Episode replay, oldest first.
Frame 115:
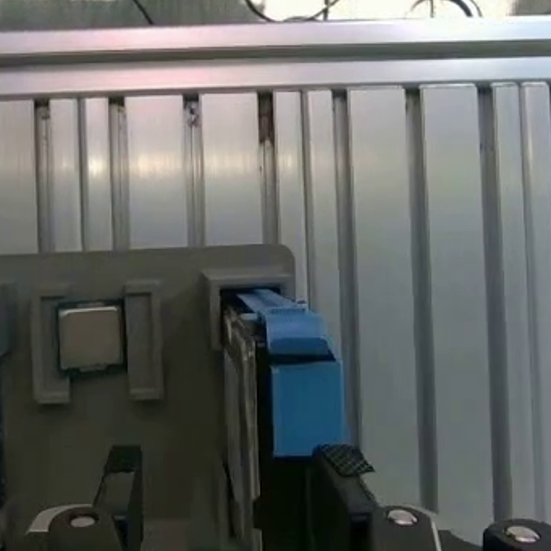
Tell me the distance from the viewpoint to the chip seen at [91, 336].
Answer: About 32.3 centimetres
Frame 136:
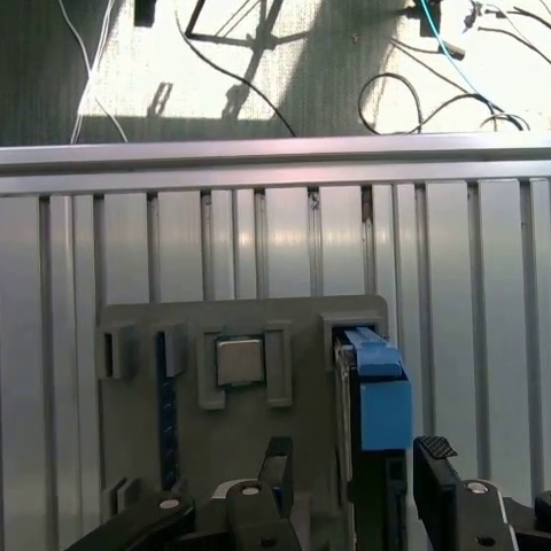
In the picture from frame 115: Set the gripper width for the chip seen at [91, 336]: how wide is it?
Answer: About 3.2 centimetres
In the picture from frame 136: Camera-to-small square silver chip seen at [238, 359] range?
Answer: About 31.8 centimetres
